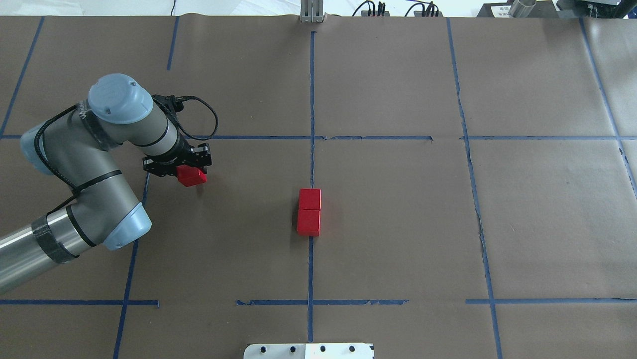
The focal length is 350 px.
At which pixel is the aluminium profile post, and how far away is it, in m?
(311, 11), 0.992 m
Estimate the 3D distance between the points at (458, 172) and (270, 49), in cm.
61.2
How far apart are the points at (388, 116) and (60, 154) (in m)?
0.710
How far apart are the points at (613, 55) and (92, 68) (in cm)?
147.6
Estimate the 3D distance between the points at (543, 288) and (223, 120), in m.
0.857
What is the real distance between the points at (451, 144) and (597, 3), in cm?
84.0
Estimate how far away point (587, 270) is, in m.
0.789
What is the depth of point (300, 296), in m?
0.761
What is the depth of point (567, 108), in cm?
93.4
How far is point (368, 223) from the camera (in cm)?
82.0
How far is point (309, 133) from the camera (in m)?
0.900
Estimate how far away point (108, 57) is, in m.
0.980
